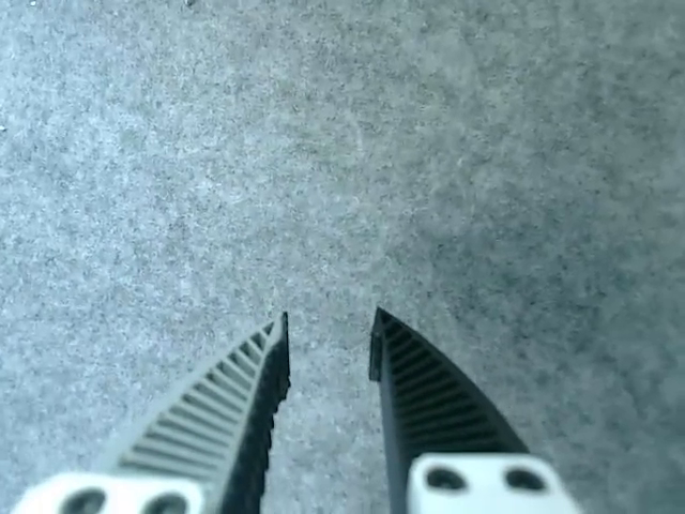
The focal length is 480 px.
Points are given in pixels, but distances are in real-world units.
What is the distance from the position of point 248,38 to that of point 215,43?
15 mm

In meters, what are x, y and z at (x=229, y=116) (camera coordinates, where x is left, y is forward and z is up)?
(0.049, 0.209, 0.062)

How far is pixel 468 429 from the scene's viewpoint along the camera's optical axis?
0.09 m

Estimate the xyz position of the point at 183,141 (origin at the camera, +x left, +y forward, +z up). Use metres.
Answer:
(0.069, 0.211, 0.051)

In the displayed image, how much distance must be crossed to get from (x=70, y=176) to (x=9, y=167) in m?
0.03

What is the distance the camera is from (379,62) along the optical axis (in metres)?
0.20

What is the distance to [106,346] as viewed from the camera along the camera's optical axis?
21.3 centimetres

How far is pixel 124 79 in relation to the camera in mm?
217

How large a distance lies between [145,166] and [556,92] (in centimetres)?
17.4

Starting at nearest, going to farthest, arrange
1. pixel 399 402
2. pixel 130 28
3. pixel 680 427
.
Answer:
1. pixel 399 402
2. pixel 680 427
3. pixel 130 28

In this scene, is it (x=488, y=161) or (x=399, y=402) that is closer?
(x=399, y=402)

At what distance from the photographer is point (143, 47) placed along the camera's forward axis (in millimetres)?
217

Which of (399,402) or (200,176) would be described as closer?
(399,402)

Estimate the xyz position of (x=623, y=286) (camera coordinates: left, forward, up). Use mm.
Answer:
(-106, 184, -10)

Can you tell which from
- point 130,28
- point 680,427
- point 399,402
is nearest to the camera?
point 399,402

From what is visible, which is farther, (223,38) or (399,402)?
(223,38)

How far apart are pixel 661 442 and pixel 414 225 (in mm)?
122

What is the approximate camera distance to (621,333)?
18.3cm

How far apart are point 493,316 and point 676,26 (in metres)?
0.13

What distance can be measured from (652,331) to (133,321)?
20.9 centimetres

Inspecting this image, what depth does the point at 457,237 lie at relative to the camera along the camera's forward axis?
19.2 centimetres

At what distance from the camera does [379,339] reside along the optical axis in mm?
124

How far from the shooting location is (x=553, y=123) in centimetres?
19.0
